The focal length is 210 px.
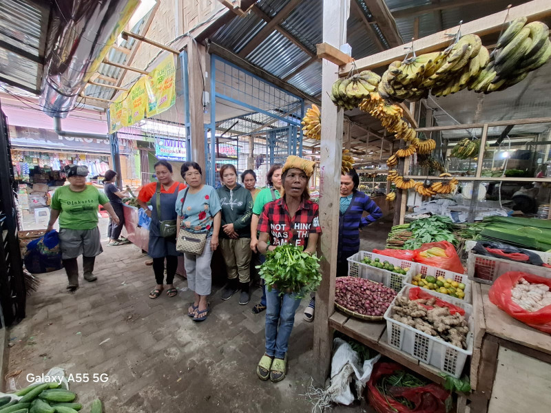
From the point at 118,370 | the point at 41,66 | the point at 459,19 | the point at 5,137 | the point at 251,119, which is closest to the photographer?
the point at 118,370

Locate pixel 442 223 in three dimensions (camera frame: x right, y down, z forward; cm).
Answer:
(320, 32, 410)

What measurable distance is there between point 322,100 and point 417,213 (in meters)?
4.44

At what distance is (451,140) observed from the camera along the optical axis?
30.6 feet

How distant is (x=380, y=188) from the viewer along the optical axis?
15.1 metres

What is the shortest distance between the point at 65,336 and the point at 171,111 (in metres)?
5.31

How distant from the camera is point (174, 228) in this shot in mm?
3070

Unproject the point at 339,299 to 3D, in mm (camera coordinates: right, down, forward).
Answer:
(619, 906, 2078)

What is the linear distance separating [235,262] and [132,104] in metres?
4.59

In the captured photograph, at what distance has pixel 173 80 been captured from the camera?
3580mm

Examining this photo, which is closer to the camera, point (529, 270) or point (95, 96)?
point (529, 270)

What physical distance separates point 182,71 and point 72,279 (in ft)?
12.8

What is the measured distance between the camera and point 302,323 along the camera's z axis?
2873 millimetres

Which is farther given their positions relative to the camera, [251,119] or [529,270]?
[251,119]

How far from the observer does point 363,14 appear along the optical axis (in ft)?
10.5

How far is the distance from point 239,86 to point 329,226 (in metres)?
4.31

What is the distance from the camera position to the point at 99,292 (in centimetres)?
345

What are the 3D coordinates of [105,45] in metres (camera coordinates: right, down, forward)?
(-2.33, -2.20, 2.93)

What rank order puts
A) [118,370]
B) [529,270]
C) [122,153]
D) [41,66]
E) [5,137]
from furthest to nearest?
[122,153] > [41,66] > [5,137] > [118,370] > [529,270]

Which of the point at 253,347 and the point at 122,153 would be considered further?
the point at 122,153

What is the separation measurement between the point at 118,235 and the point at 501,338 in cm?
720

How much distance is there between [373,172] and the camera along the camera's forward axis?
6.93 meters

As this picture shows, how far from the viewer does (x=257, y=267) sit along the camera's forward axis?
1.64 metres
